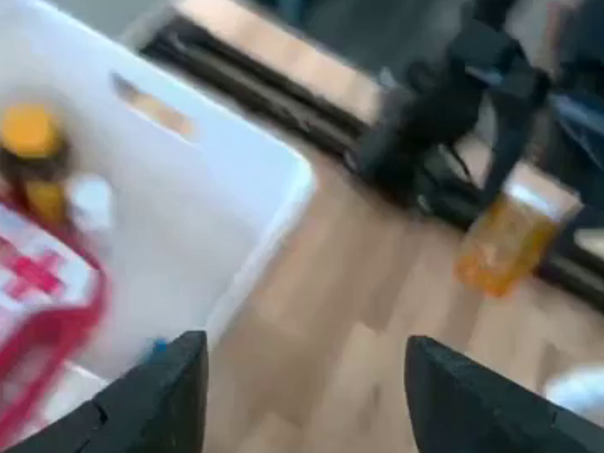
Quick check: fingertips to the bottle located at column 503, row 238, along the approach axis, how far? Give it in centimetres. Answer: 23.0
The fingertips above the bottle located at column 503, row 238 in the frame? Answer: no
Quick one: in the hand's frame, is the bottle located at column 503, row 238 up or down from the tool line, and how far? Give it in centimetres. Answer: 4.4 down
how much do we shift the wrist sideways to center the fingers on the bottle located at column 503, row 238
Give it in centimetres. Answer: 13.7 right
